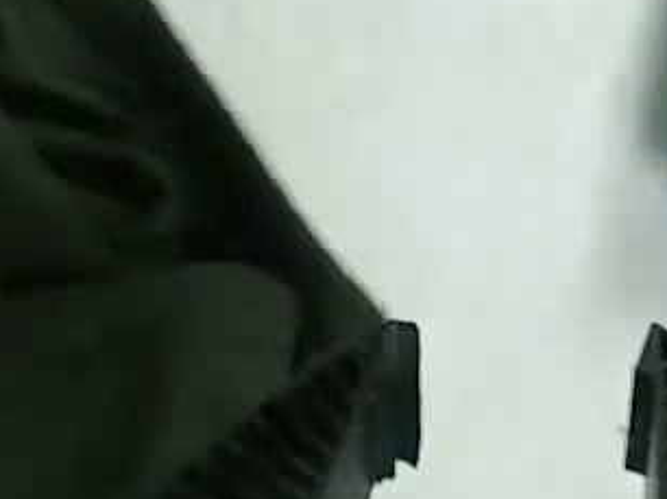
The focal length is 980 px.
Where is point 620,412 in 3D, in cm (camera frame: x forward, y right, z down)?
(23.6, 7.0, 4.0)

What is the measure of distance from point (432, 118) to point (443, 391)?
70mm

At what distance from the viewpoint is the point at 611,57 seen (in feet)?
0.853

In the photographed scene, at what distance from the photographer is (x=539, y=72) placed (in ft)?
0.844

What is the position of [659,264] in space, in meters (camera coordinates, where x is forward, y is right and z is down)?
(0.246, 0.084, 0.004)

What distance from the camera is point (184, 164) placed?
240mm

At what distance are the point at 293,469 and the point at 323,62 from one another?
0.535 feet

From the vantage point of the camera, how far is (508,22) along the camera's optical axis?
261 mm

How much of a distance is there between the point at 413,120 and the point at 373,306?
0.050 meters

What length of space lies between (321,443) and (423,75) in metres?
0.160

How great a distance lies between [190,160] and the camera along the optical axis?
241mm

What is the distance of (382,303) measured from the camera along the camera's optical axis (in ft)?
0.787

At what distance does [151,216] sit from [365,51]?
2.75 inches

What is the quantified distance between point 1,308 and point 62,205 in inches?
0.98

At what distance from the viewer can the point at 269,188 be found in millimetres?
242

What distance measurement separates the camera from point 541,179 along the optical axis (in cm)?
25.0

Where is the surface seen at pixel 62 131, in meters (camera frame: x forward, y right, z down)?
(0.233, -0.061, -0.027)

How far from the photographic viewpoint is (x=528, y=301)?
0.241 meters
